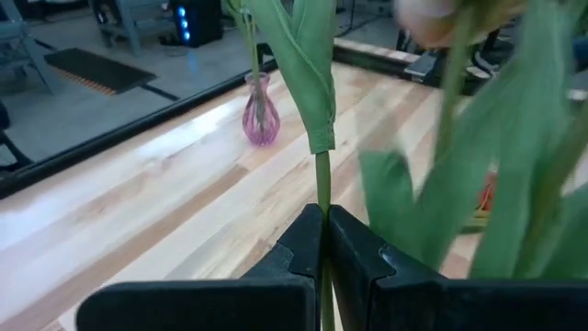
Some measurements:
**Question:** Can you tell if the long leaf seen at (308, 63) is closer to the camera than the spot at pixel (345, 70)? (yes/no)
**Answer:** Yes

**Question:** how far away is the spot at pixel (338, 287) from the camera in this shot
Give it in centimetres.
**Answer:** 8.7 centimetres or so.

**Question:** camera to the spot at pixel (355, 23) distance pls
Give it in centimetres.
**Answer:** About 417.0 centimetres from the camera.

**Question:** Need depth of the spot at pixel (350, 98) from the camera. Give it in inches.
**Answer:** Roughly 25.0 inches.

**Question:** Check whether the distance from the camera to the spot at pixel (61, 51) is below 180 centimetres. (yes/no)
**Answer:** No

